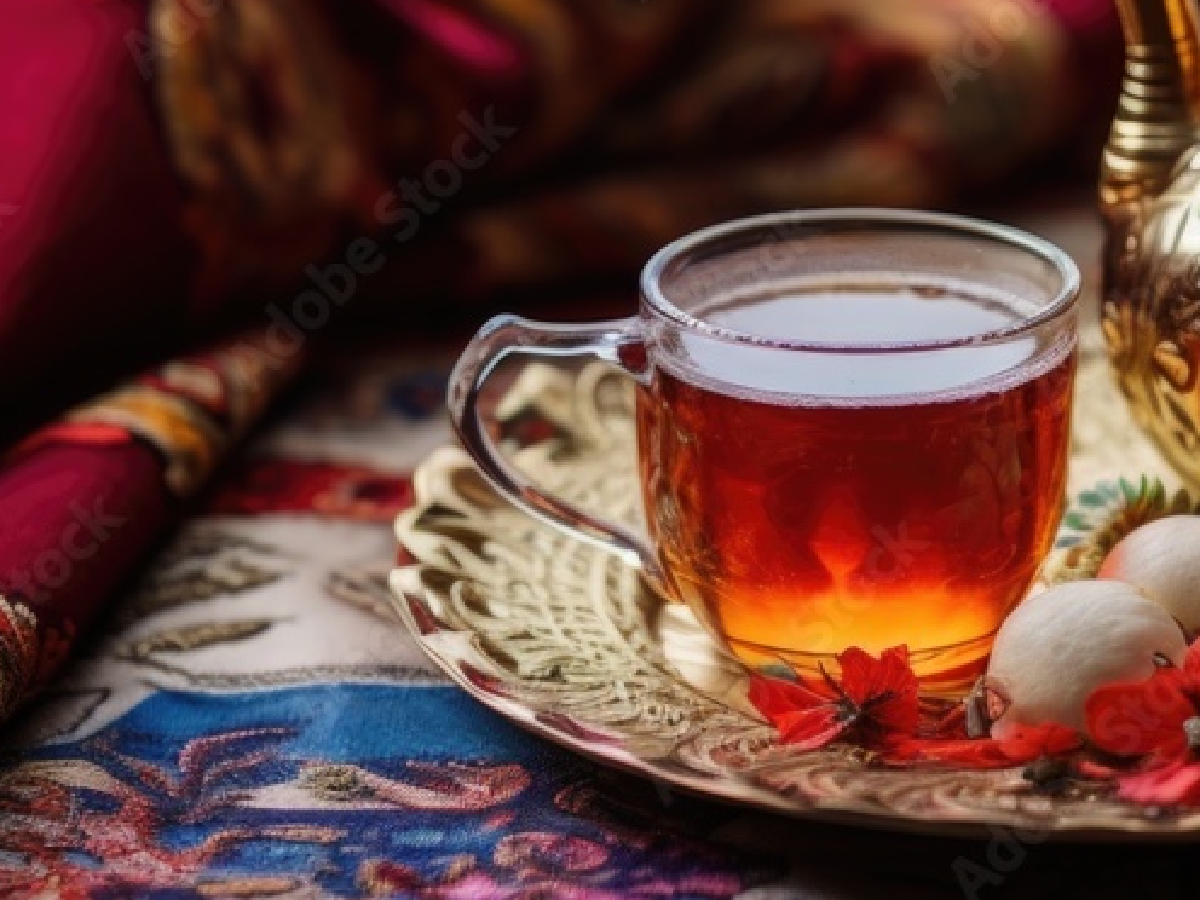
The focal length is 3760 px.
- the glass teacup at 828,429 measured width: 11.6 centimeters
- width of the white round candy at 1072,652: 3.5 centimeters
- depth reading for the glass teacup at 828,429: 69.1 centimeters
